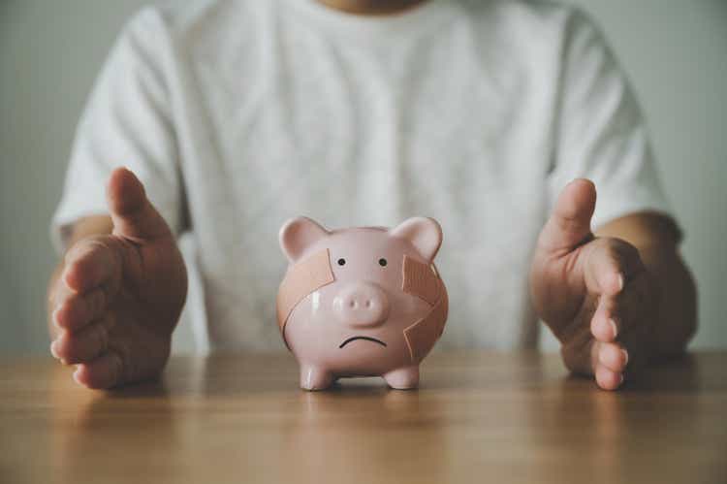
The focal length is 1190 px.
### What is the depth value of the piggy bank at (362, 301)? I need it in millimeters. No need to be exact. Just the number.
633

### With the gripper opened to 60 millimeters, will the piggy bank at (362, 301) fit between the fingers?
no

